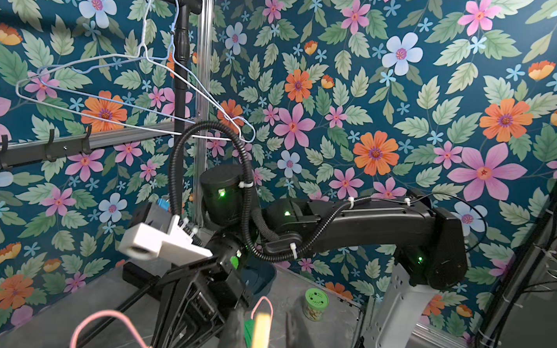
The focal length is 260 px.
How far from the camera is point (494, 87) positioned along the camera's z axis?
0.581m

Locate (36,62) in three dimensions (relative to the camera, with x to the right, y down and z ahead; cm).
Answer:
(-49.0, -21.2, 51.1)

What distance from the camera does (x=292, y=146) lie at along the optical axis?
0.851 meters

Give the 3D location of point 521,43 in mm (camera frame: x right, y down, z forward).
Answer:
(487, -245, 542)

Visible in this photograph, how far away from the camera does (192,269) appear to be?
0.266 m

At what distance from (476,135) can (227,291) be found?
651mm

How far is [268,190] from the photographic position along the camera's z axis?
94.6cm

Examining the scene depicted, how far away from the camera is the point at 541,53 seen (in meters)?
0.535

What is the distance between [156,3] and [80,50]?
0.798 ft

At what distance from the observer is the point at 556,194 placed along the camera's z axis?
579 millimetres

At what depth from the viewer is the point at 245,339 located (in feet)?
0.244

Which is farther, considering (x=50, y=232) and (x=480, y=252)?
(x=480, y=252)

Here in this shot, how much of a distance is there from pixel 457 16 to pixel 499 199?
40.3cm

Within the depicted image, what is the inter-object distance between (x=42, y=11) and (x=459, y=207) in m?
1.015

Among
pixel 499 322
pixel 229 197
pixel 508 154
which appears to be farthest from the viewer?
pixel 499 322

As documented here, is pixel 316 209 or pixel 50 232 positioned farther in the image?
pixel 50 232

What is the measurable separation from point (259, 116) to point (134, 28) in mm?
410

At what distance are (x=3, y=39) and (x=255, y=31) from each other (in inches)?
22.59

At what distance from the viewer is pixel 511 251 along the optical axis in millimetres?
653

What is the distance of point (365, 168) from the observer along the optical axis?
761 mm

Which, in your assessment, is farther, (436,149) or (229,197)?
(436,149)

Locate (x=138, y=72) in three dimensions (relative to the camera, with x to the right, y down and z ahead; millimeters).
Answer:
(-387, -261, 711)

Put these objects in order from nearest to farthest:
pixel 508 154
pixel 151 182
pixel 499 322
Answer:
pixel 508 154 < pixel 499 322 < pixel 151 182
